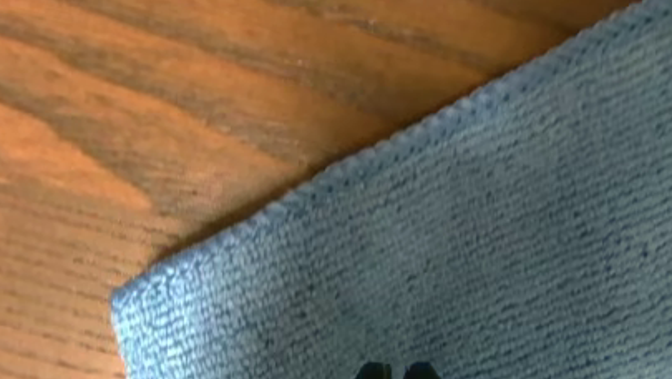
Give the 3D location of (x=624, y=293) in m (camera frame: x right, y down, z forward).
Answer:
(0.053, 0.019, 0.094)

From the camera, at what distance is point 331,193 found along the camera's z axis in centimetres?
10.1

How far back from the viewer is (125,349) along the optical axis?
108mm

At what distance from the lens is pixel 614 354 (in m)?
0.094

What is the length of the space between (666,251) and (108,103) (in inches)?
4.27

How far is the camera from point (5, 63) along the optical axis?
11.1cm

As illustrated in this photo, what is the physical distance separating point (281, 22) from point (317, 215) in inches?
1.44

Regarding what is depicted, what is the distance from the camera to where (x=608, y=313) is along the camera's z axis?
9.4cm

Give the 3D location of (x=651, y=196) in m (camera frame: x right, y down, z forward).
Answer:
(0.058, 0.001, 0.092)

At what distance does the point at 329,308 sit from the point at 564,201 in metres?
0.048

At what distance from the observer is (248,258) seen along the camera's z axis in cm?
10.3

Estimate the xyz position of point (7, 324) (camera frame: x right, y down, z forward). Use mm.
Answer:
(-66, 27, 115)

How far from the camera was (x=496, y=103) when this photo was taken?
96 millimetres

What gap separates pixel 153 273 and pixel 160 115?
3.0cm

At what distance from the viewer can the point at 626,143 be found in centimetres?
9.3

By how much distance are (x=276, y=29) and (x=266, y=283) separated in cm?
4.7

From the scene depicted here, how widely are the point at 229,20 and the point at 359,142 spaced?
1.30 inches

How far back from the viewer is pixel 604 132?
9.3 cm
